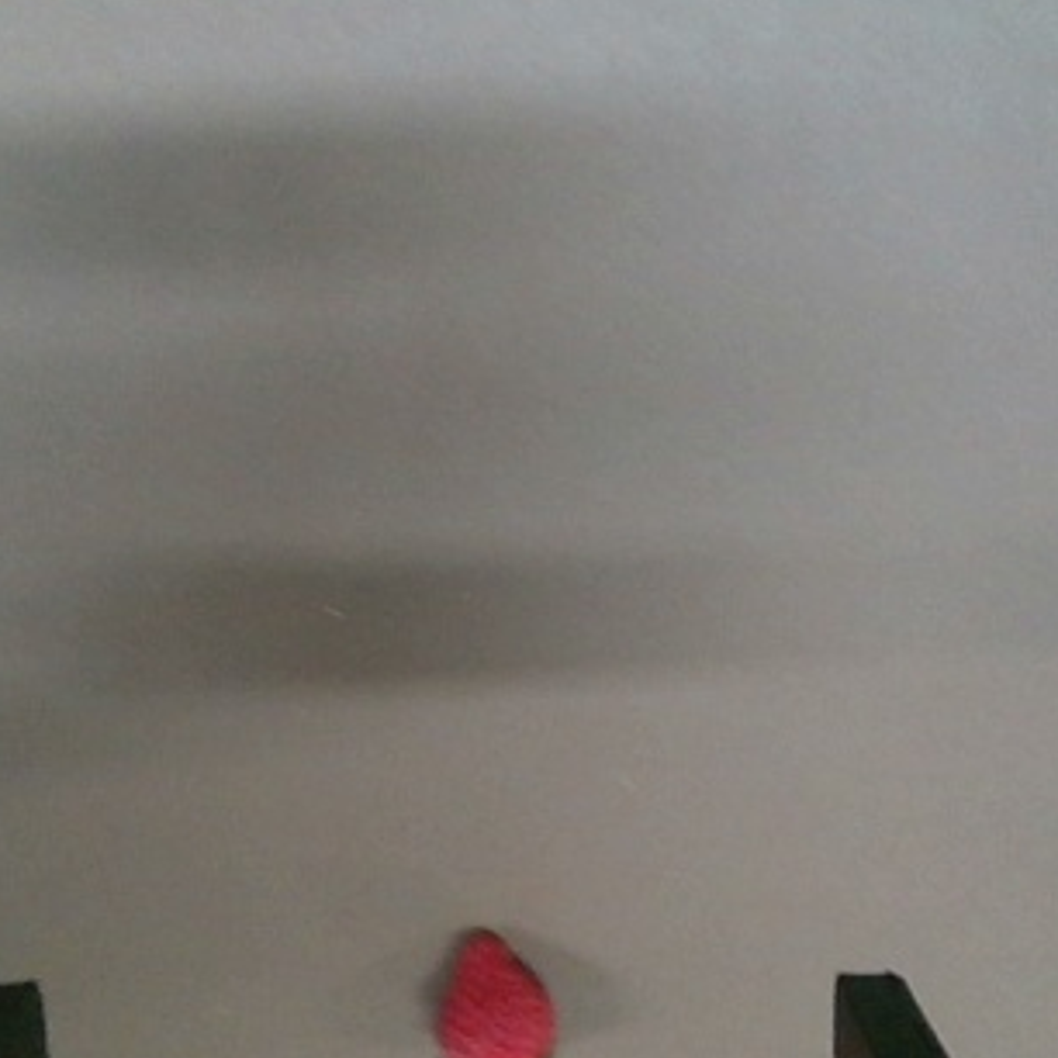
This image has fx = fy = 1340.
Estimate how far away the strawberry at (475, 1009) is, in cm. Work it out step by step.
True size: about 3.3 cm
Opposite edges: (430, 1009), (558, 1009)
Size in the image = 558 - 430 = 128 px
Depth = focal length * true size / size in the image = 1340 * 3.3 / 128 = 34.5 cm
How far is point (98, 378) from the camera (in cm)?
29.2
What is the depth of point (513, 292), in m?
0.286
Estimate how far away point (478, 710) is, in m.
0.324
